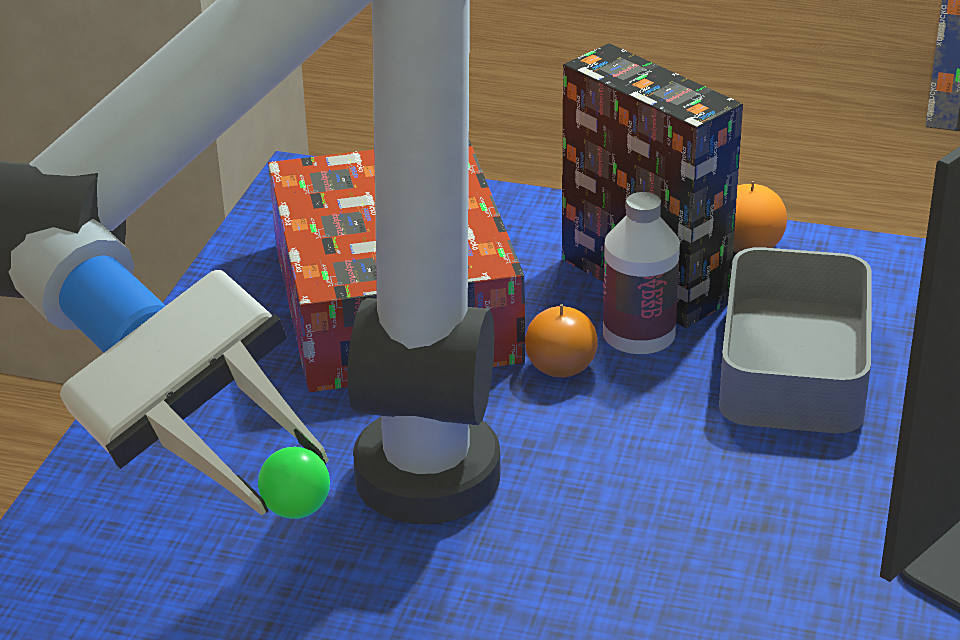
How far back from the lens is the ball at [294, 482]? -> From the viewpoint of this photo, the ball at [294, 482] is 1.12 m away.
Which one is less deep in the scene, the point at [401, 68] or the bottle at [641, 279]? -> Between the point at [401, 68] and the bottle at [641, 279], the one closer to the camera is the point at [401, 68].
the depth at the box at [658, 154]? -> From where the picture was taken, the box at [658, 154] is about 1.68 m away.
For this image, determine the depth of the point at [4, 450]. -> The distance between the camera and the point at [4, 450] comes out to 3.11 m.
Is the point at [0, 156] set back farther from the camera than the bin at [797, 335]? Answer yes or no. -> yes
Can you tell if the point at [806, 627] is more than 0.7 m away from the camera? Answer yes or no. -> yes
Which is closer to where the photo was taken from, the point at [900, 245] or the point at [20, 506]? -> Looking at the point at [900, 245] and the point at [20, 506], what sits nearer the lens is the point at [20, 506].
